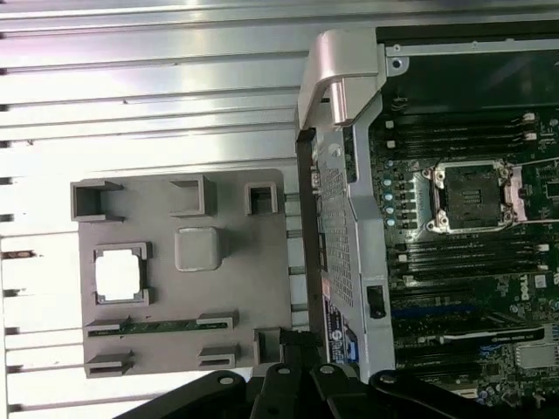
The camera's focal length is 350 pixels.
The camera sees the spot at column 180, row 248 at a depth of 9 inches.
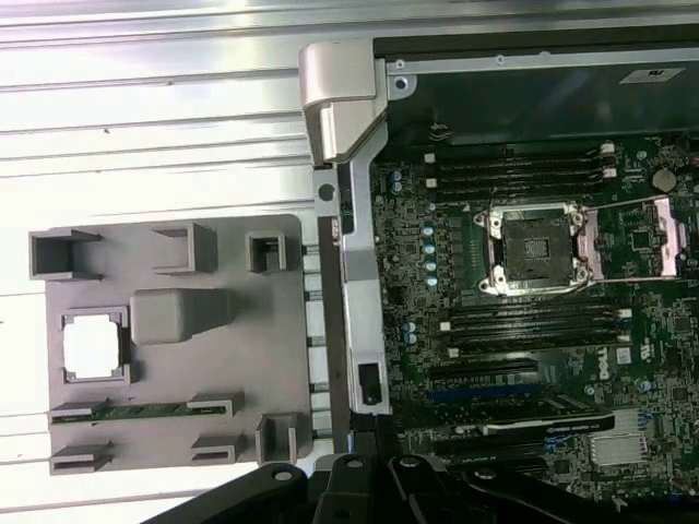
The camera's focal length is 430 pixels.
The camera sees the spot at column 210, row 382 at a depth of 14 inches.
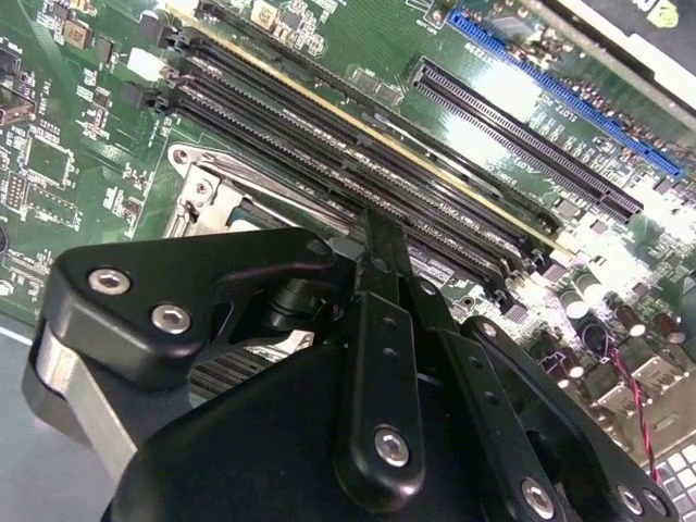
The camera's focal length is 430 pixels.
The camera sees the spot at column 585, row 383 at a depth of 8 inches.
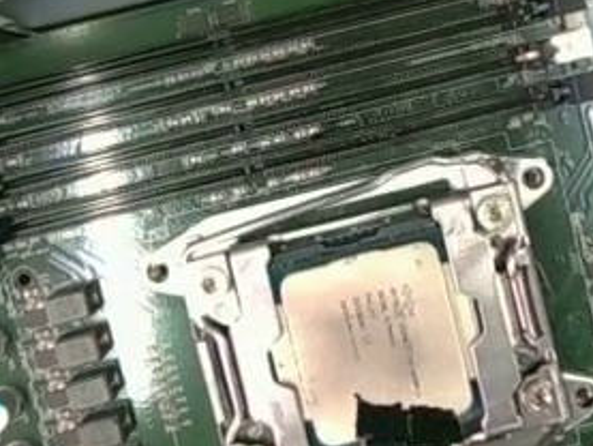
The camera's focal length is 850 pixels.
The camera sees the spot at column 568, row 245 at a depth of 8 inches.
